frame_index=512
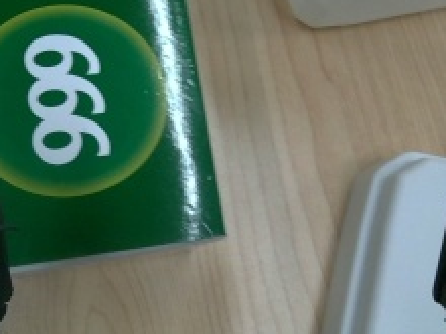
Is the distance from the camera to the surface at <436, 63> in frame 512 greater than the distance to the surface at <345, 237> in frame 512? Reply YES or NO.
YES
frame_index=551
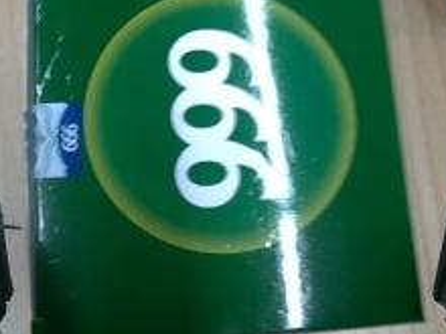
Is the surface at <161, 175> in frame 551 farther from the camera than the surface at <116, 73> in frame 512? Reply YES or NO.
NO
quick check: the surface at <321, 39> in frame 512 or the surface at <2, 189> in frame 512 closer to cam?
The surface at <2, 189> in frame 512
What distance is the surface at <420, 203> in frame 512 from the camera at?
Around 7.2 in
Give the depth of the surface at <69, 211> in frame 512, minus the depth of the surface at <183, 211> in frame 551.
1.0 in
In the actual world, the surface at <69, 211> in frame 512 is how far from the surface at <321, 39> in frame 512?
Around 6.3 in
